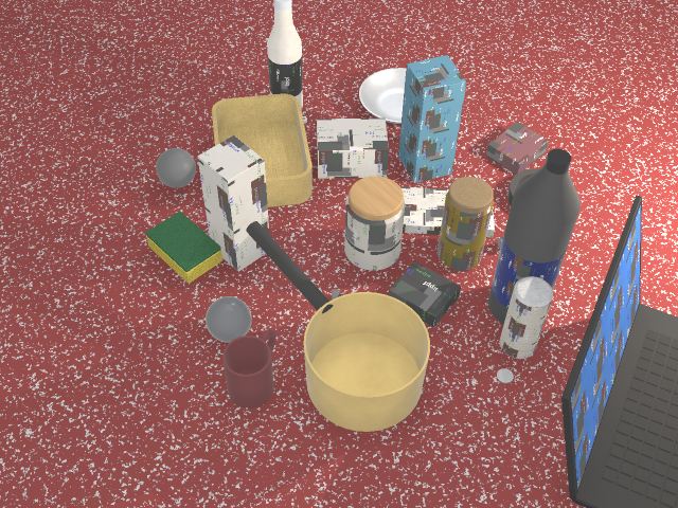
what depth is the box at (517,148) at
Roughly is fine.
Answer: 1.5 m
Distance of the bin at (271,140) from the lens? Roughly is fine.
Answer: 1.6 m
Compared with point (145,113), is the can at (525,316) farther from the camera?
Answer: no
